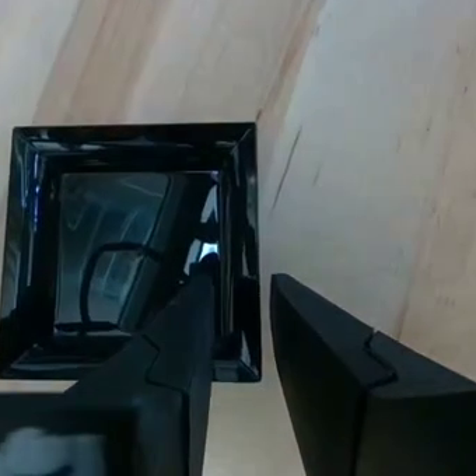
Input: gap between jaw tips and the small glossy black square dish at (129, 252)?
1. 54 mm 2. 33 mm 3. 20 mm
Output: 2
